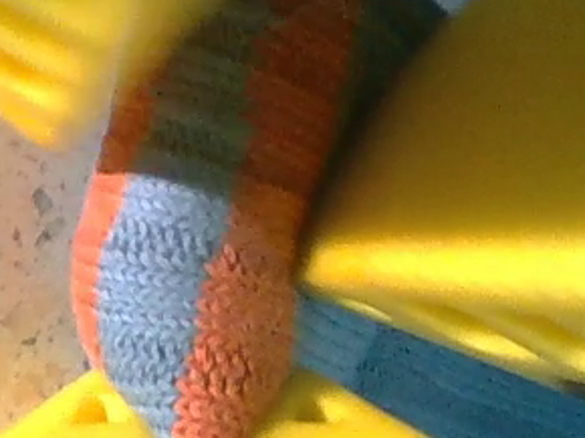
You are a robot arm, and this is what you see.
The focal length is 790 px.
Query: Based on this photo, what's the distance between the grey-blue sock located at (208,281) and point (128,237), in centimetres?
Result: About 0.9 centimetres, straight-line.
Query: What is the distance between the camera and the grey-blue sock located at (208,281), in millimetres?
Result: Somewhere near 77 millimetres.
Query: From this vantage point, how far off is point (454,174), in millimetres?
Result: It's about 65 millimetres away.
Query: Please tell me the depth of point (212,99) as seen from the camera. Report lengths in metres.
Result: The depth is 0.077 metres.
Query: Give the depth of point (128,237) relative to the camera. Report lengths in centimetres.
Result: Looks like 7.8 centimetres.
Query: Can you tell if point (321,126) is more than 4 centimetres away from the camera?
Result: Yes
